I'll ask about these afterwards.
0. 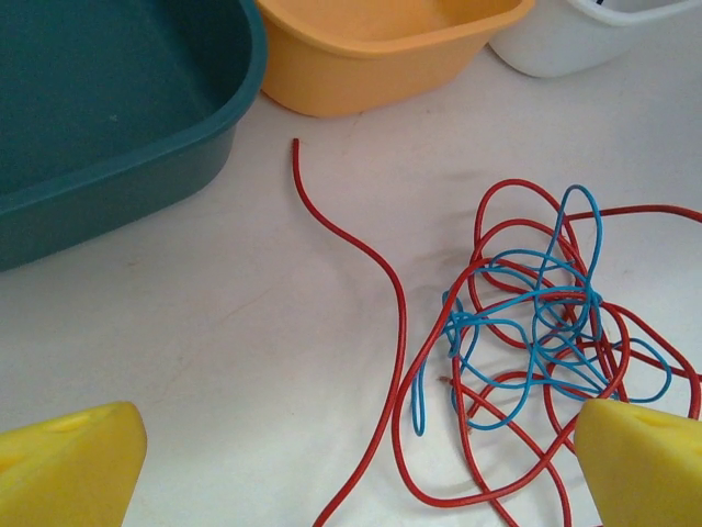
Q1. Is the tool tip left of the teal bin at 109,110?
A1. No

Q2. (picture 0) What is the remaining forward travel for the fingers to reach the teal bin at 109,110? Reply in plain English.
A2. The approach-axis offset between the TCP and the teal bin at 109,110 is 13.7 cm.

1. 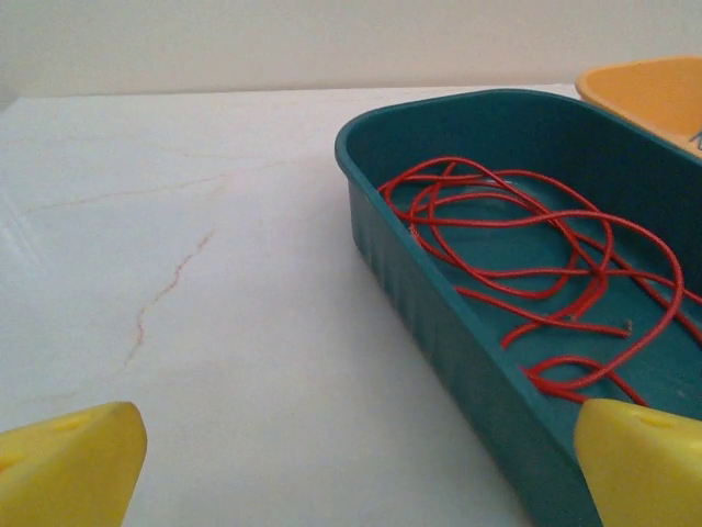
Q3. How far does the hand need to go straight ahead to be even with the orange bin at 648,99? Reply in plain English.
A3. Projected onto the approach axis, the distance from the fingertips to the orange bin at 648,99 comes to 28.4 cm.

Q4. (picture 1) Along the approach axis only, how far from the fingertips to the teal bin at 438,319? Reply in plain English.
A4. Looking down the gripper's axis, the fingertips are behind the teal bin at 438,319 by 6.6 cm.

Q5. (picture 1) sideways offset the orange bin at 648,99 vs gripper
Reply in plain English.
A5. Measured left/right from the fingertips, the orange bin at 648,99 sits 22.5 cm right.

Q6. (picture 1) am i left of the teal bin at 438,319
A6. Yes

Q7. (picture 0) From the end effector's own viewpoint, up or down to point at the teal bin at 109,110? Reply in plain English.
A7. Pointing the TCP at the teal bin at 109,110 means moving it in the image up.

